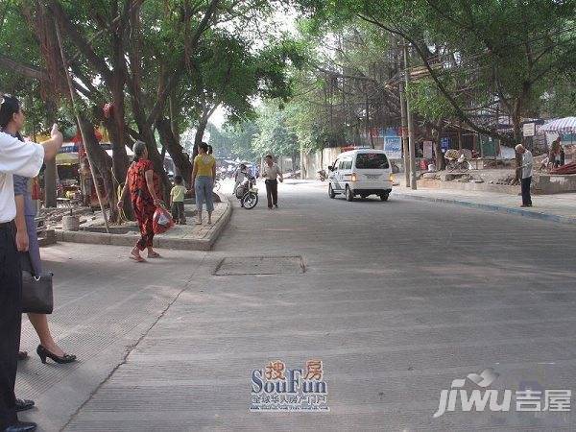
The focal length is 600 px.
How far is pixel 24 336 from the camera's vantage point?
17.2ft

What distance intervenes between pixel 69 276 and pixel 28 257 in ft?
13.3

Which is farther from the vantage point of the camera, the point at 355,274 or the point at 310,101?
the point at 310,101

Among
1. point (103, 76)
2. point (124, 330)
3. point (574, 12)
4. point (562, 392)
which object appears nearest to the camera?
point (562, 392)

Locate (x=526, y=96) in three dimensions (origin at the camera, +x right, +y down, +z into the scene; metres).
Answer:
(8.13, -4.08, 20.59)

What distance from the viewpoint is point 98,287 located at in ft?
23.9

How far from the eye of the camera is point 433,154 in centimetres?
3703

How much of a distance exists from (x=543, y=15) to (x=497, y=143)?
26.3 metres

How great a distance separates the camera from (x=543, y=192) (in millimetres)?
20250

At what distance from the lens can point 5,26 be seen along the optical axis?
14.8 meters

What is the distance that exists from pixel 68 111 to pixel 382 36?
17.2 meters

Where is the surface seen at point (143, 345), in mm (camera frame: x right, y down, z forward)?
(-1178, 1053, 4926)

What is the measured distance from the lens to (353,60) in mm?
33500

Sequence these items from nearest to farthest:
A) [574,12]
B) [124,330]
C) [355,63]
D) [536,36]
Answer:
[124,330], [574,12], [536,36], [355,63]

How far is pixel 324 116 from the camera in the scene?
1533 inches

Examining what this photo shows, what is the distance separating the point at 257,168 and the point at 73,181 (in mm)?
47296

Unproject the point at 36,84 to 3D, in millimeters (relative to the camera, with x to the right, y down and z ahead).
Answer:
(-7589, -3975, 18188)

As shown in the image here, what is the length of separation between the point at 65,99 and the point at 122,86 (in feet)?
5.06

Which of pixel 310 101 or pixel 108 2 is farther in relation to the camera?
pixel 310 101

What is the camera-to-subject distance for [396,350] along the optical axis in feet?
15.0

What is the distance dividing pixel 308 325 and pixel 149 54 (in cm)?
1240

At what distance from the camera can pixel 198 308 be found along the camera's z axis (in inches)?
242

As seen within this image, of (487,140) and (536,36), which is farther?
(487,140)
